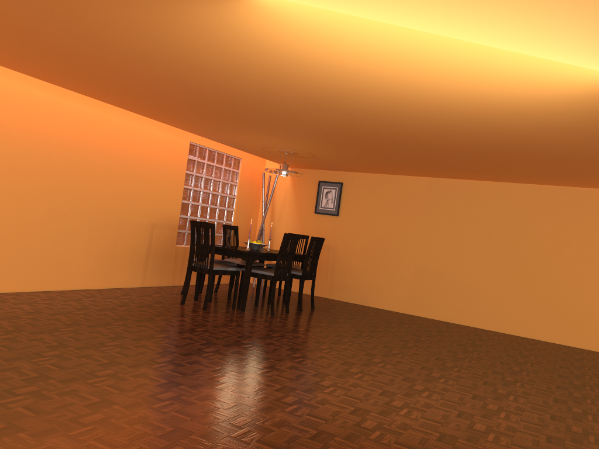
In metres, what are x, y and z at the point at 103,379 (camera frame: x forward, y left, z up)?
(2.50, 0.95, -0.75)

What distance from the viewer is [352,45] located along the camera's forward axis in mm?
2395

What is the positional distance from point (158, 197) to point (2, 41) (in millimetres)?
2794

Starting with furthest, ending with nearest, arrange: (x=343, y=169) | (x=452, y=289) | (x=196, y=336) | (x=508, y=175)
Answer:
1. (x=343, y=169)
2. (x=452, y=289)
3. (x=508, y=175)
4. (x=196, y=336)

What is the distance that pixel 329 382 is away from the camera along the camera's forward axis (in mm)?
2959

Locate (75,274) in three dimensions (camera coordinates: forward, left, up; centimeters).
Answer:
(491, 212, -47)

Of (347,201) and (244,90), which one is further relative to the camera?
(347,201)

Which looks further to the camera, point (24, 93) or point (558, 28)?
point (24, 93)

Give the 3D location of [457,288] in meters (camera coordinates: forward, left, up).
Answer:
(6.16, -1.88, -0.76)

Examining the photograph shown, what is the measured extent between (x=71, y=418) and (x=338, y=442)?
1053mm

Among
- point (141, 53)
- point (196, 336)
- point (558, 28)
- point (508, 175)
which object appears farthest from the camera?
point (508, 175)

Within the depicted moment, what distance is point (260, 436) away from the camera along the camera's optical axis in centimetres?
207

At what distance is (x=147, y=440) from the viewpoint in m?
1.89

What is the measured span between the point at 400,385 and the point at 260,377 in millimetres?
861

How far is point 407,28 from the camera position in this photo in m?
2.12

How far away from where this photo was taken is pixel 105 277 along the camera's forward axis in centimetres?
522

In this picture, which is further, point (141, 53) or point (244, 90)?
point (244, 90)

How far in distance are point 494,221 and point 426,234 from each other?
0.81 meters

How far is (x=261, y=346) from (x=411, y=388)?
108 cm

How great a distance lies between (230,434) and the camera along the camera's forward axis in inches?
80.8

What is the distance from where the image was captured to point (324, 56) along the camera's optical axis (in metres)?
2.59

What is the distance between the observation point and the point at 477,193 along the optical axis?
242 inches

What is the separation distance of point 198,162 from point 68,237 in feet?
6.43
